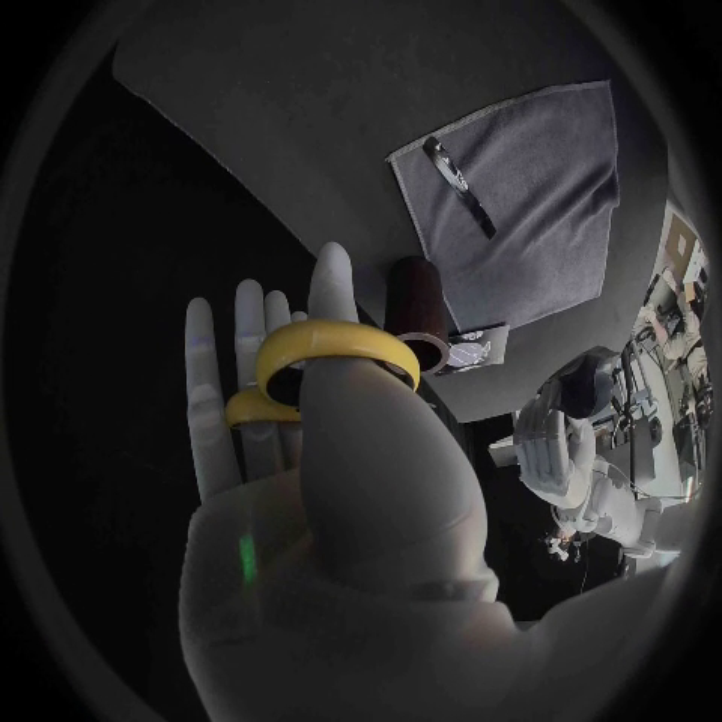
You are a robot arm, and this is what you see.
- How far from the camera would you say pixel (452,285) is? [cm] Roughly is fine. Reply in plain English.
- I'd estimate 28 cm.
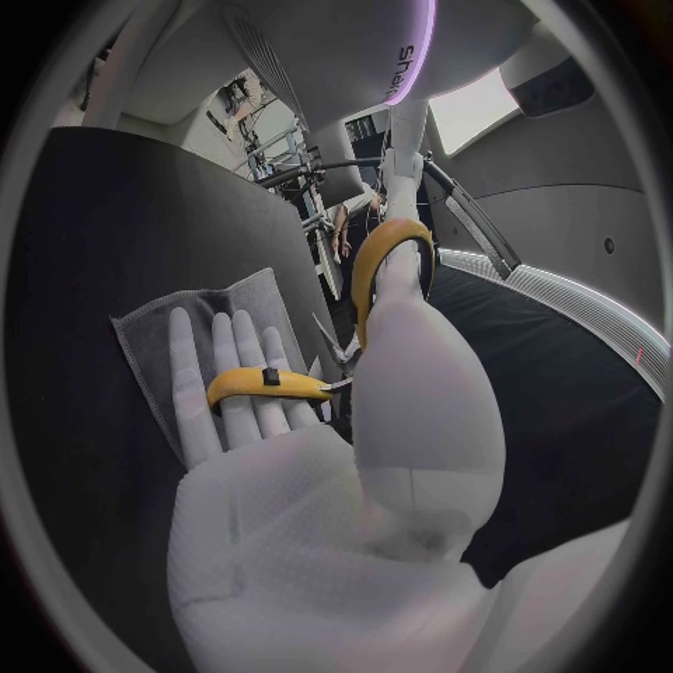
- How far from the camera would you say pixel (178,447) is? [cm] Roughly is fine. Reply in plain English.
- I'd estimate 11 cm.
